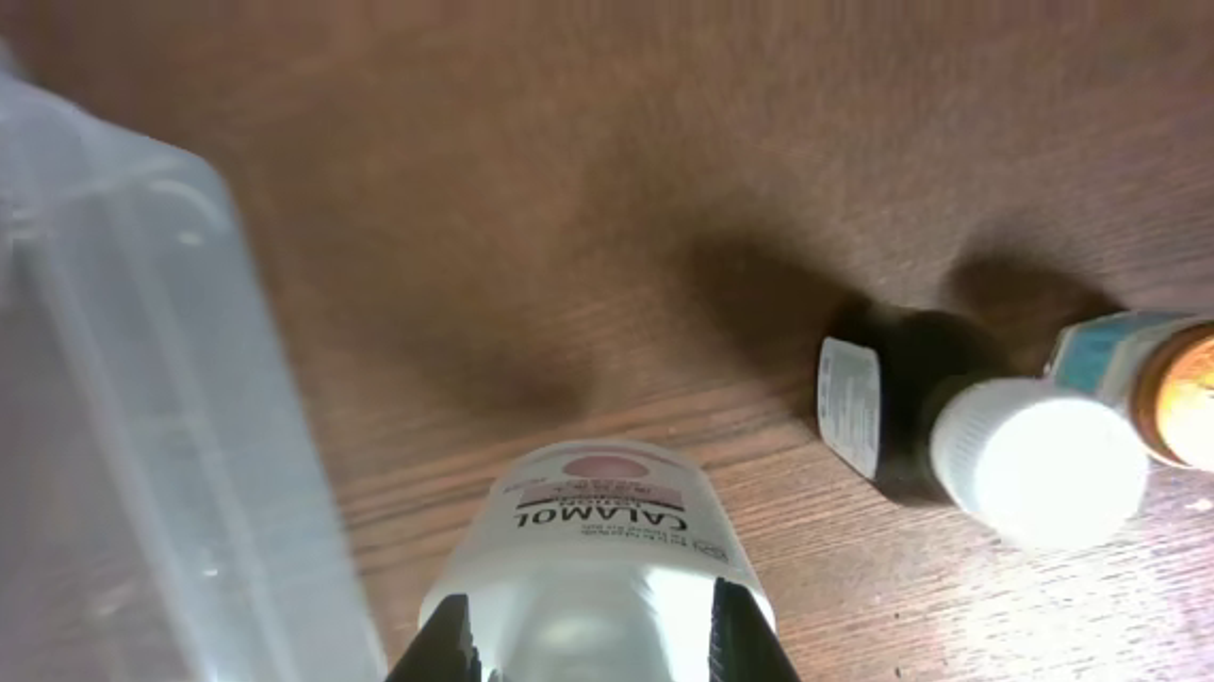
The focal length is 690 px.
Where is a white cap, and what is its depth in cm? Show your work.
Position in the image: (1038, 455)
Edge pixels: (1005, 539), (1068, 392)
Size in the image = √((1068 − 1005)² + (539 − 392)²) = 160 px
Real size ≈ 3.0 cm
Depth = focal length × real size / size in the image = 690 × 3.0 / 160 = 12.9 cm
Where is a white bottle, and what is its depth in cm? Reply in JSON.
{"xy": [593, 555], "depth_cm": 9.4}
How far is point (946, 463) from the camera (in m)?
0.141
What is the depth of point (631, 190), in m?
0.235
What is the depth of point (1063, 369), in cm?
21.6
